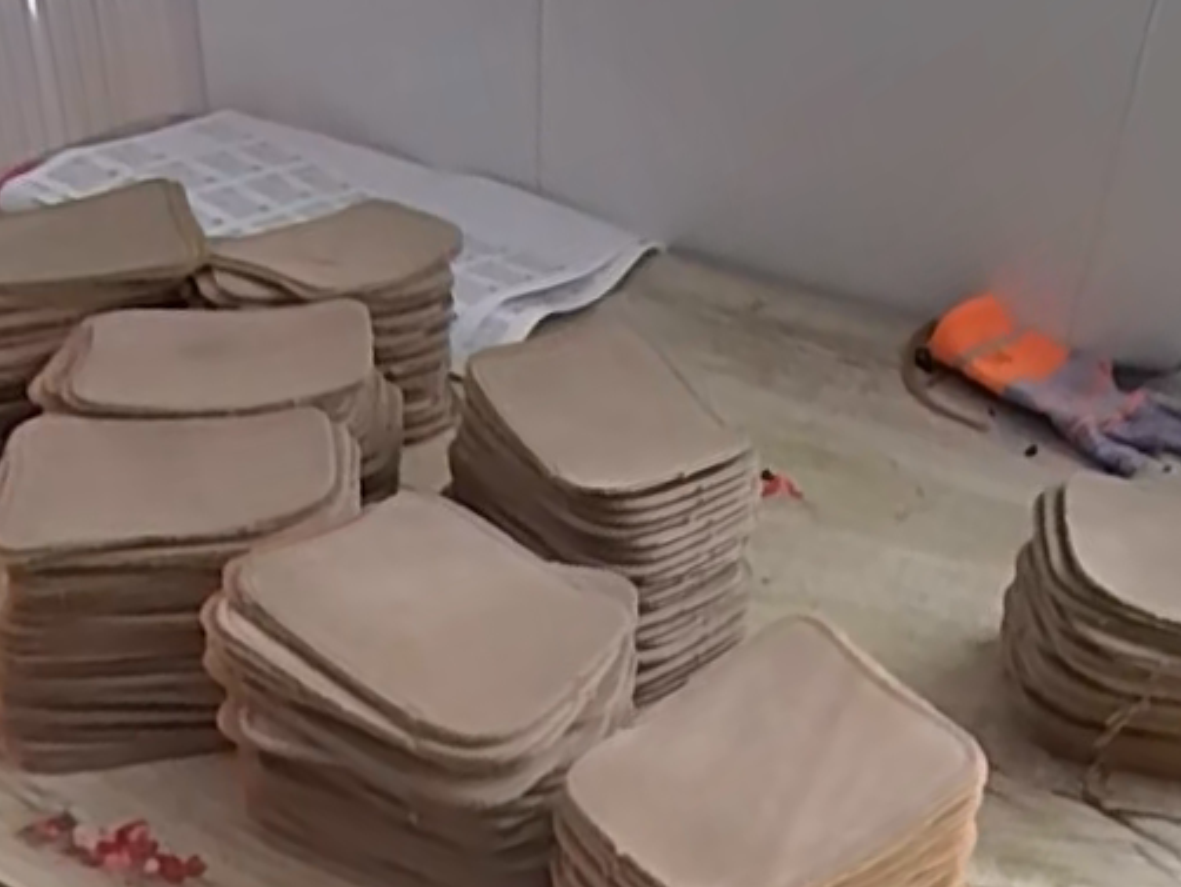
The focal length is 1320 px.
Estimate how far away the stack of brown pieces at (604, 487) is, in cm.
57.2
